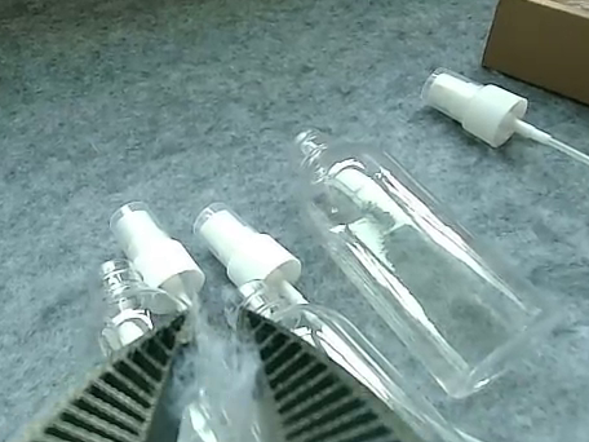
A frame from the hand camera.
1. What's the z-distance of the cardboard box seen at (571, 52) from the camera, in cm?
25.9 centimetres
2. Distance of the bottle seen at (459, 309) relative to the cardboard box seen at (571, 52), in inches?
5.3 inches
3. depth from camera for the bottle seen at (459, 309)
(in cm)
21.3 centimetres
